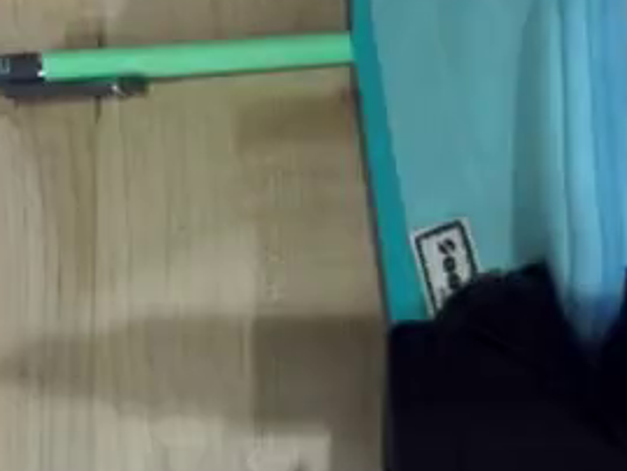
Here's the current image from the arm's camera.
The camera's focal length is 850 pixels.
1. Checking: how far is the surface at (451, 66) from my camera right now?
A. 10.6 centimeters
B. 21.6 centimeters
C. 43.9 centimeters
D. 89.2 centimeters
B
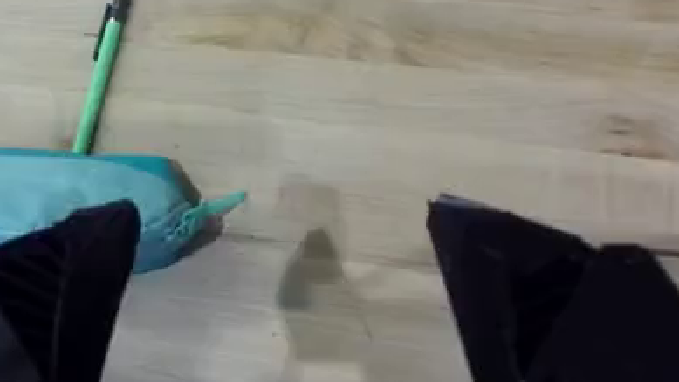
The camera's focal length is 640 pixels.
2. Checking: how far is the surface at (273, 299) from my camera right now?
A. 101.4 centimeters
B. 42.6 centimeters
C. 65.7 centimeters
B
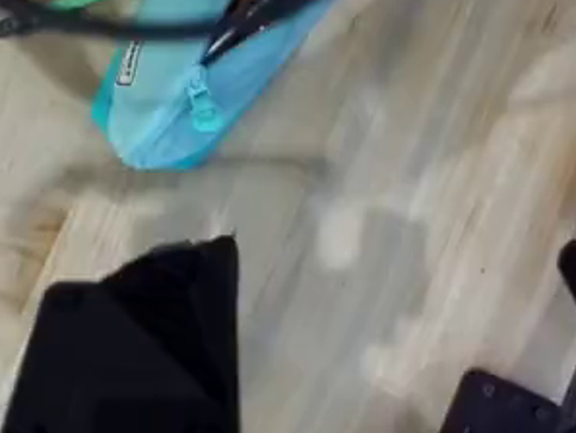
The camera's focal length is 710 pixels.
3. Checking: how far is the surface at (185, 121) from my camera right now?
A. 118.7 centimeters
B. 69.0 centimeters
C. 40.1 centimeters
C
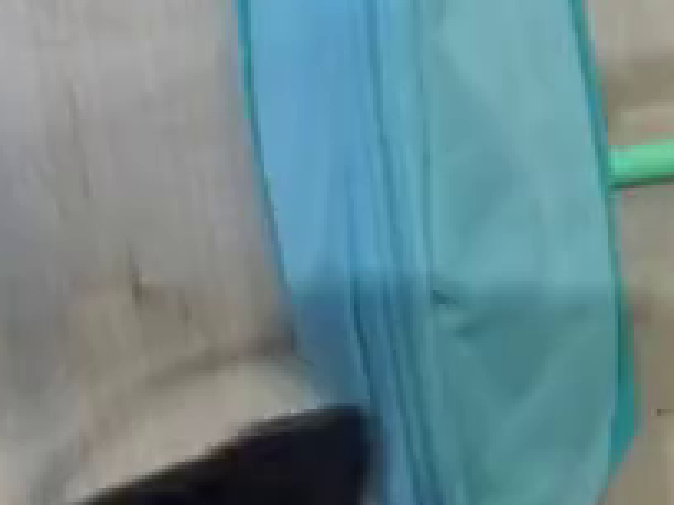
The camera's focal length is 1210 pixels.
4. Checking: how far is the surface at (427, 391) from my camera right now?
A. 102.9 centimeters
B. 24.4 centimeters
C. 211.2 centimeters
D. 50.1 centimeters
B
